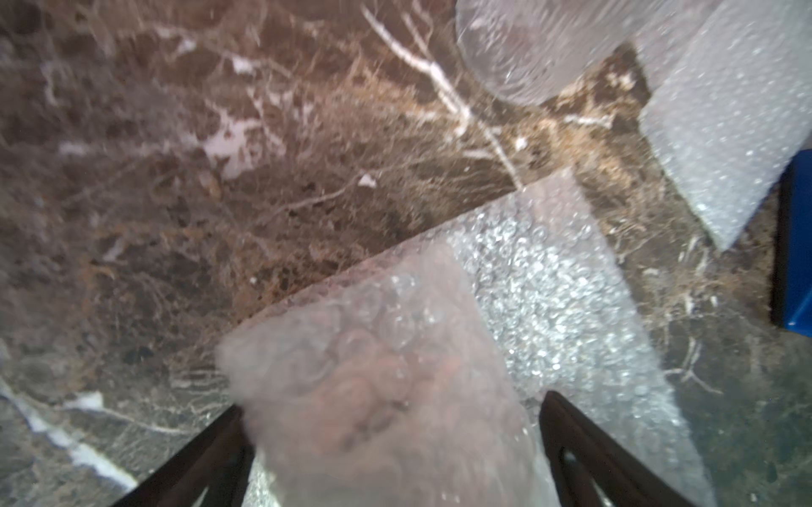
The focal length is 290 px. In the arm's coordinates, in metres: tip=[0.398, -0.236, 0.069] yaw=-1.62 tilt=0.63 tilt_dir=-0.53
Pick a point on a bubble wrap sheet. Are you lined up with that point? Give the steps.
Bubble wrap sheet: pixel (725, 118)
Spot straight below the gripper: (366, 360)
Gap right in the image ≈ 0.282 m
Gap up in the image ≈ 0.151 m
Image right, in the arm's axes = (cos(yaw), sin(yaw)) = (cos(-1.62), sin(-1.62)) = (-0.049, -0.999)
Image up, in the arm's axes = (-sin(yaw), cos(yaw)) = (0.999, -0.049)
Move = gap right × image right + gap up × image up = 0.282 × (-0.049, -0.999) + 0.151 × (0.999, -0.049) = (0.137, -0.289) m
Target = tip + move = (0.398, -0.236) + (0.137, -0.289) = (0.535, -0.525) m
Length of the move = √(0.137² + (-0.289)²) = 0.320 m
Lined up (within 0.02 m)? 0.320 ≥ 0.02, so no
